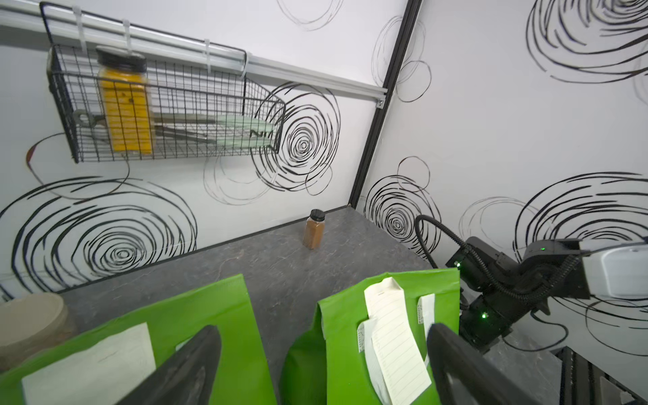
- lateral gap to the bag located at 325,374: 3 mm right.
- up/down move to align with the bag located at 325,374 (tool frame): 175 mm down.
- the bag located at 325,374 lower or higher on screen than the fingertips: Lower.
